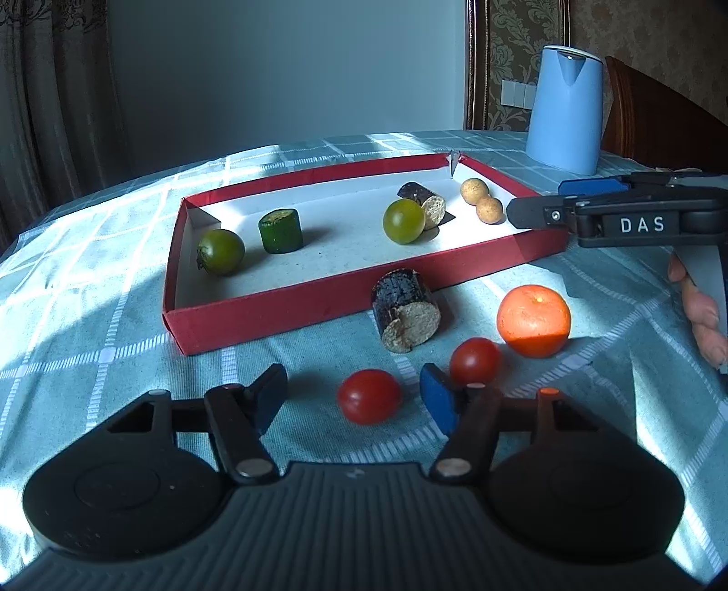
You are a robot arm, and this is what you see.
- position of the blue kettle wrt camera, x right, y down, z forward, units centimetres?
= (36.4, -31.0, 44.7)
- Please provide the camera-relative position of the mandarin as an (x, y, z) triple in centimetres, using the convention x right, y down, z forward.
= (9.5, 1.8, 16.3)
